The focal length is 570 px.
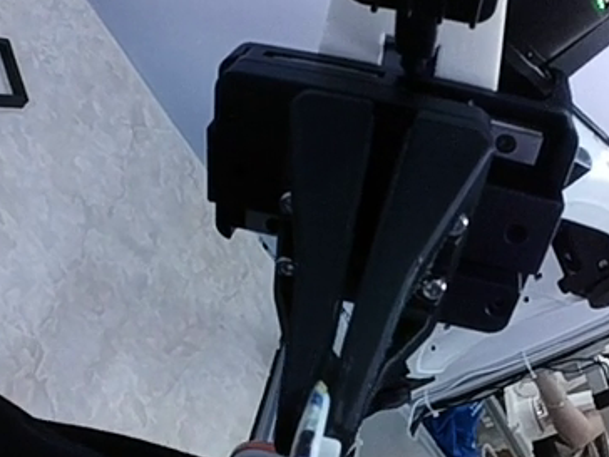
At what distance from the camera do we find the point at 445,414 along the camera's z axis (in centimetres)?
92.9

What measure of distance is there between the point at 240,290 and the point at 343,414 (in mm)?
561

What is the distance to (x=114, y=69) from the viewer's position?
623 millimetres

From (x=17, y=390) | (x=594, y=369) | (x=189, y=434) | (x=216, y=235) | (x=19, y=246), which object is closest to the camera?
(x=17, y=390)

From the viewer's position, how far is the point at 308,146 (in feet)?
0.43

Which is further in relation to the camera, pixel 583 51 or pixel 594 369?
pixel 594 369

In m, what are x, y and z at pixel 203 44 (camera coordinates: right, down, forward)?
(-0.127, -0.230, 0.705)

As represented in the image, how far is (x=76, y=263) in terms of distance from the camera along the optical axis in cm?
45.6

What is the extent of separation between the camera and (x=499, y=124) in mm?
151

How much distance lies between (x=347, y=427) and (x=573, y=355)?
2.733 ft

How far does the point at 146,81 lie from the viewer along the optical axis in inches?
28.99

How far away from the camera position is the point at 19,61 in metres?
0.49

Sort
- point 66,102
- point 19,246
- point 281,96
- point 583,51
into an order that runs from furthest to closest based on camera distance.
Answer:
point 66,102, point 19,246, point 583,51, point 281,96

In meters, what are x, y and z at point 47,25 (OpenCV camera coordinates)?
(-0.266, -0.208, 0.543)

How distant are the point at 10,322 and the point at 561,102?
1.203 ft

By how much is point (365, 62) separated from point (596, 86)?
610 millimetres

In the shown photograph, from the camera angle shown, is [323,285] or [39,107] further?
[39,107]

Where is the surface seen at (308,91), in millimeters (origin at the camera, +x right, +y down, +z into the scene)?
(1, -33, 138)

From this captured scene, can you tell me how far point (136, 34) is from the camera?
71.1 cm

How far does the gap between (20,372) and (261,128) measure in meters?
0.31

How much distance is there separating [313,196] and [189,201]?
1.769 feet

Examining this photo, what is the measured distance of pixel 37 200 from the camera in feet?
1.47

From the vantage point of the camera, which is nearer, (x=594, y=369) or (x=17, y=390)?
(x=17, y=390)
